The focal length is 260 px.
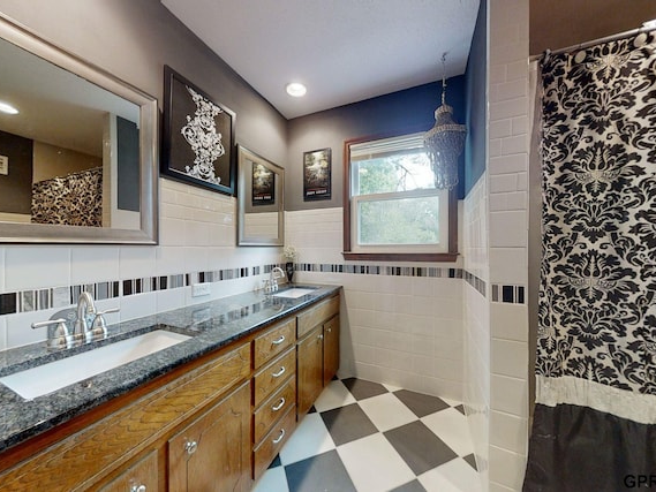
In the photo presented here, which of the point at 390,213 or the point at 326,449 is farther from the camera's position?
the point at 390,213

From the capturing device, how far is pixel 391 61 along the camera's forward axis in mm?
1848

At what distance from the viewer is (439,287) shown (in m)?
2.04

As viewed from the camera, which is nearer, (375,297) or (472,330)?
(472,330)

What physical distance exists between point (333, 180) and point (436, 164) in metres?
0.93

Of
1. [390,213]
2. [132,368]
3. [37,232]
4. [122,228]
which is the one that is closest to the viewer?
[132,368]

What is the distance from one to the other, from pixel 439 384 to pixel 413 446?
63 cm

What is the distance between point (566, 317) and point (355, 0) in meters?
1.82

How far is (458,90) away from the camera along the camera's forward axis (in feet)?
6.50

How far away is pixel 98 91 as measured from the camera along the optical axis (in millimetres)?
1180

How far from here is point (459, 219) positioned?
198 cm

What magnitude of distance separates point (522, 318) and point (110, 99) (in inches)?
80.8

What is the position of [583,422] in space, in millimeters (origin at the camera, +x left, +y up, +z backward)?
(-954, -657, -946)

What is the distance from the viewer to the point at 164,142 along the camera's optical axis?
143 centimetres

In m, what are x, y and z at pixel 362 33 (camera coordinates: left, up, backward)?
(-0.22, 1.32, -1.61)

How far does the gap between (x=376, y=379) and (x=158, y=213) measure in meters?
2.08

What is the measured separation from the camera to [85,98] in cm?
115

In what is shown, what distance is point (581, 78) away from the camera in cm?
97

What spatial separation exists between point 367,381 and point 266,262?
54.2 inches

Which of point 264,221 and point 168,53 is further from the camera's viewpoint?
point 264,221

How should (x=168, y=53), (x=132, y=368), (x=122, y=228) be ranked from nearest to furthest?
(x=132, y=368), (x=122, y=228), (x=168, y=53)

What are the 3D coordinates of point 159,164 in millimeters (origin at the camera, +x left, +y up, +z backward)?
(903, 440, -1422)

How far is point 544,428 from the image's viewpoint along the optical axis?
3.17ft
